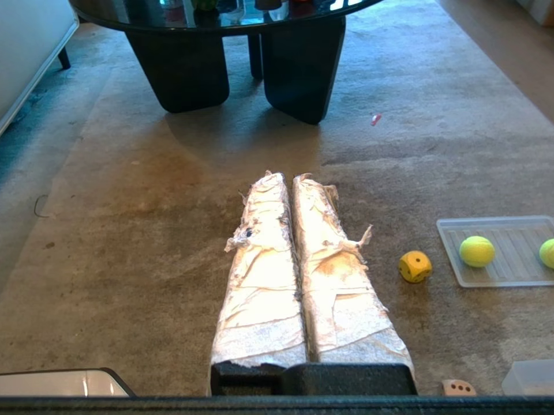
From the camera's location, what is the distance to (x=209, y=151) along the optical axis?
3.731 ft

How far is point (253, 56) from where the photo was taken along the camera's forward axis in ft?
4.624

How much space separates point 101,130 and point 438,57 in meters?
1.295

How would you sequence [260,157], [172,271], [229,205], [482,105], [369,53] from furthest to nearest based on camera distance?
[369,53]
[482,105]
[260,157]
[229,205]
[172,271]

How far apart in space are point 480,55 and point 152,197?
136.2 centimetres

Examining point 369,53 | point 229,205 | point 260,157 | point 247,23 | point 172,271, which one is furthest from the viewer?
point 369,53

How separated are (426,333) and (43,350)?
77.3 cm

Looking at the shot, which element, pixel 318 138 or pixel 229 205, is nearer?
pixel 229 205

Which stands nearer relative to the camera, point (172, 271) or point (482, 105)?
point (172, 271)

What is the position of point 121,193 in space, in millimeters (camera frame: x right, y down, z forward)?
(-441, -38, 1029)

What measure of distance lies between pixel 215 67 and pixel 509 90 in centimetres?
100.6

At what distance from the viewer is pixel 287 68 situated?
1.140m

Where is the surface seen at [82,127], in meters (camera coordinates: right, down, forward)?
(-0.680, -0.281, 1.259)

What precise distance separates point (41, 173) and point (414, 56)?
1.417 metres

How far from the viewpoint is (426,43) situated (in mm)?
1578

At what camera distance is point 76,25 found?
1.480 m

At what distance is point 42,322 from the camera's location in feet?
2.541

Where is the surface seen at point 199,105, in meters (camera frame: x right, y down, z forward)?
(-0.277, -0.360, 1.306)

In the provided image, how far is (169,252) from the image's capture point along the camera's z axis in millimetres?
888

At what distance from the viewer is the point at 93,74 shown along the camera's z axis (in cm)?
150.7

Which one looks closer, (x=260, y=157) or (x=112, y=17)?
(x=112, y=17)

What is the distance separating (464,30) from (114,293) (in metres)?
1.725

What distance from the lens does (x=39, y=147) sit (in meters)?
1.187
